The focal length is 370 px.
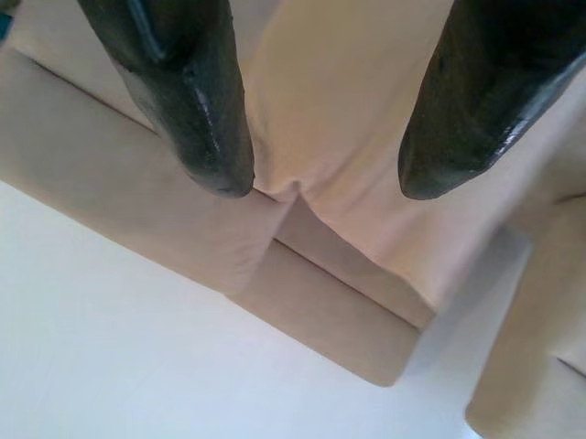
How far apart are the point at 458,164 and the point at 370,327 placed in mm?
905

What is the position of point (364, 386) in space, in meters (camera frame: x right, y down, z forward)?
(0.174, 0.413, 0.888)

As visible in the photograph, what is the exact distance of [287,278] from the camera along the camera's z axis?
950mm

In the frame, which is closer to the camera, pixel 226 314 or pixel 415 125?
pixel 415 125

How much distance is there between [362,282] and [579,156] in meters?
0.553

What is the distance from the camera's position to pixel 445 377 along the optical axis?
35.29 inches

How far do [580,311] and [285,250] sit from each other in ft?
2.317

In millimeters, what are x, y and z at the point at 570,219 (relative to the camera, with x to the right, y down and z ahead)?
(639, 9, 845)

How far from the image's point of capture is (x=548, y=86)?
0.194 feet

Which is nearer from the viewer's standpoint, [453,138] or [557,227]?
[453,138]

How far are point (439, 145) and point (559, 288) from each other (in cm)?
100.1

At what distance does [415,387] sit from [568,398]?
1.139 ft

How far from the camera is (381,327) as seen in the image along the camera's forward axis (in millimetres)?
919

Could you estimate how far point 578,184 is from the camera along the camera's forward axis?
2.747ft

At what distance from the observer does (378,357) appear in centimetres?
90.3

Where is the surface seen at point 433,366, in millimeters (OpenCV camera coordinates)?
(345, 370, 901)

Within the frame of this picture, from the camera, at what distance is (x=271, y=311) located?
930 mm

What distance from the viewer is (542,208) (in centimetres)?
87.6

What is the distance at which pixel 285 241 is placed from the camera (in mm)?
960

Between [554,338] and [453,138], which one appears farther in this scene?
[554,338]
